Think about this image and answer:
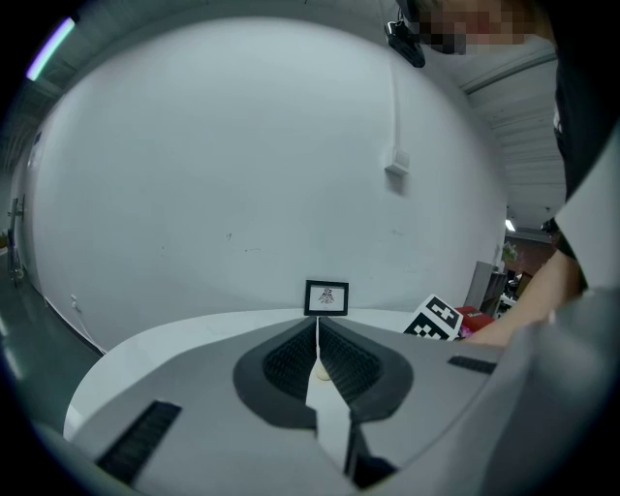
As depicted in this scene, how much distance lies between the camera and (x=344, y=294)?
1.605 feet

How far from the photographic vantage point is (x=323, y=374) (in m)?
0.239

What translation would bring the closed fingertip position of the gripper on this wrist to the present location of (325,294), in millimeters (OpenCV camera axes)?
(37, 107, 365)

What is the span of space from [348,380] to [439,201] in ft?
2.706

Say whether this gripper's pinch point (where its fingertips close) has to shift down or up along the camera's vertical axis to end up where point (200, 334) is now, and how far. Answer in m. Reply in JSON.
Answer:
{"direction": "down", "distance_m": 0.152}

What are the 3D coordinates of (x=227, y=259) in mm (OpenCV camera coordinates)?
(-262, 36, 411)

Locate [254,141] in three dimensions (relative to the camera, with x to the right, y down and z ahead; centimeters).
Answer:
(-17.8, -32.3, 37.2)

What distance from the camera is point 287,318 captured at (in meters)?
0.412

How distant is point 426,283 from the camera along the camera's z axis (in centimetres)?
61.4

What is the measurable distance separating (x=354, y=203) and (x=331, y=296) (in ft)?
1.061

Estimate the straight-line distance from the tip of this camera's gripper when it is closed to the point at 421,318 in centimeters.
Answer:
15.3

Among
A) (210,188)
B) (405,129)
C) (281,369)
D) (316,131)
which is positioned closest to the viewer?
(281,369)

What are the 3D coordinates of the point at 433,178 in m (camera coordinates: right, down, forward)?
(0.567, -0.323, 0.533)

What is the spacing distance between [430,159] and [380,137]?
30.5 cm

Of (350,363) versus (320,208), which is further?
(320,208)

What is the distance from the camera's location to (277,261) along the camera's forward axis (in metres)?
0.446

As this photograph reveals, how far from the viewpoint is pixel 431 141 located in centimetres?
50.3

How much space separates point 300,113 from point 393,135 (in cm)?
37.0

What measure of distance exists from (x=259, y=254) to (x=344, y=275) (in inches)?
11.62

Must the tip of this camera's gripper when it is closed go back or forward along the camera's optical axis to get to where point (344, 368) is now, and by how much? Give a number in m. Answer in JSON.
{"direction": "back", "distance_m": 0.037}

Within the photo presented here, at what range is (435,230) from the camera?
576 mm

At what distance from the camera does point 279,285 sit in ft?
1.503

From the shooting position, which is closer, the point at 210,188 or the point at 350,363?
the point at 350,363

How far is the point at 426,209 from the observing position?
54.6 centimetres

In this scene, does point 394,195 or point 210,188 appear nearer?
point 210,188

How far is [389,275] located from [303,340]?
1.851 ft

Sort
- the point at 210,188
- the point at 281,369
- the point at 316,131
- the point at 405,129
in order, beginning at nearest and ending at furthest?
the point at 281,369
the point at 210,188
the point at 316,131
the point at 405,129
